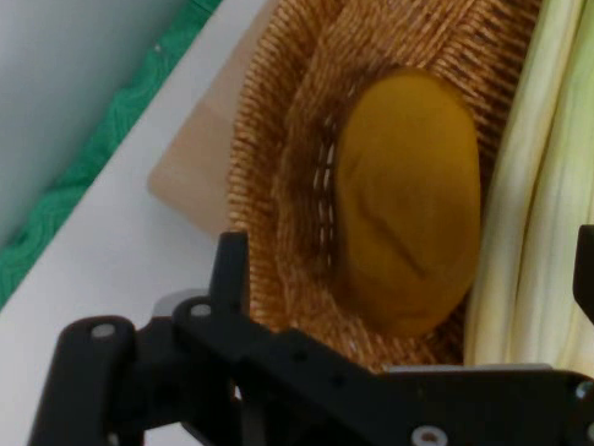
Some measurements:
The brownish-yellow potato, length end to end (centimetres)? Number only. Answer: 9
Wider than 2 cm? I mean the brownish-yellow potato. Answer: yes
